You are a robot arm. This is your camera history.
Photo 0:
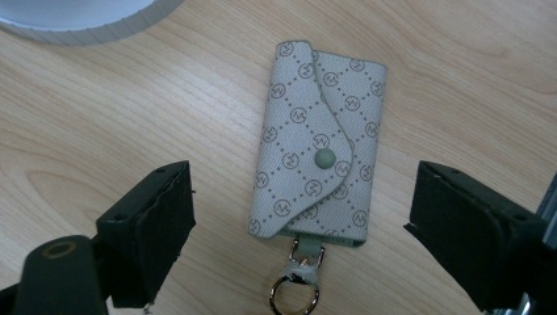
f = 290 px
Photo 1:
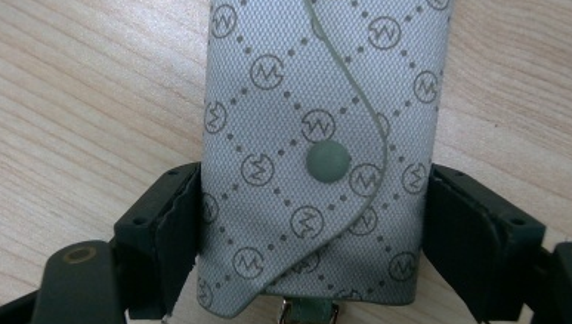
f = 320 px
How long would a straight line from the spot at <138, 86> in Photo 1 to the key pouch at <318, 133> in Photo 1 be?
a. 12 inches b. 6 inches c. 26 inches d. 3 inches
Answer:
d. 3 inches
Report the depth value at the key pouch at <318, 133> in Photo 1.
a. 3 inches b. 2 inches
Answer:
a. 3 inches
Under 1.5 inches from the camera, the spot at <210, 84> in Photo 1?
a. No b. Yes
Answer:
a. No
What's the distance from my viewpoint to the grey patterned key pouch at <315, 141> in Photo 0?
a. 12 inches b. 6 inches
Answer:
b. 6 inches
